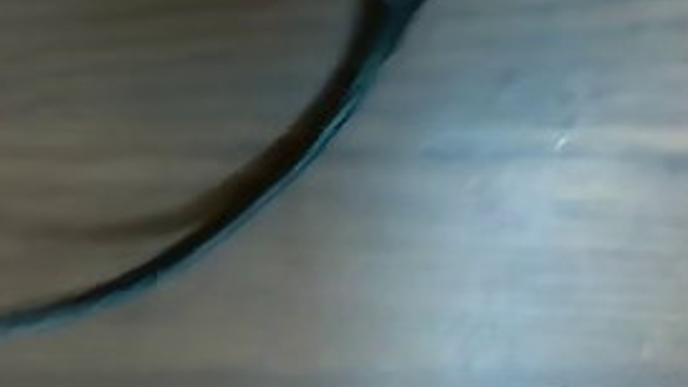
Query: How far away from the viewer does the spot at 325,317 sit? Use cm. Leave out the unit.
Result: 18.6
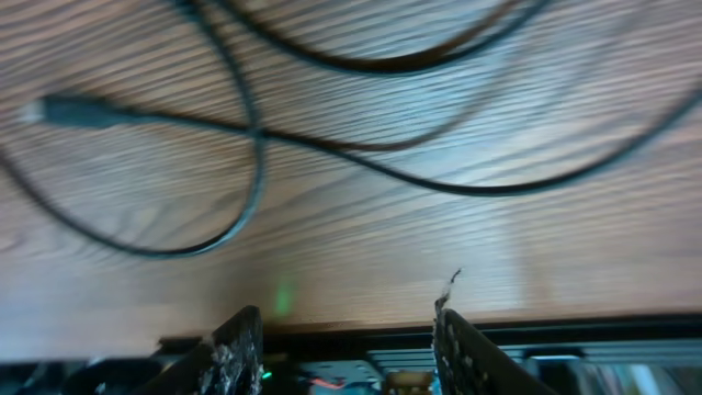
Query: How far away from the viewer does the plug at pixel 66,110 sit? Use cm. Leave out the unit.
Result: 15.4
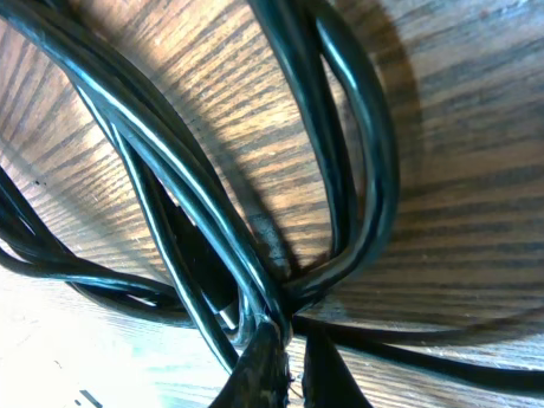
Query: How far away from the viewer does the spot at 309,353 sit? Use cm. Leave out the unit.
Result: 7.5
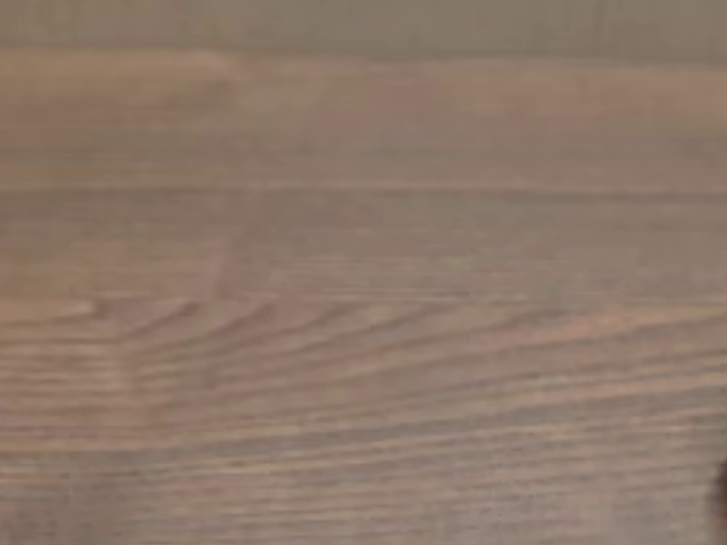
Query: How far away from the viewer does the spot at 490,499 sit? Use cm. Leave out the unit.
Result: 32.5
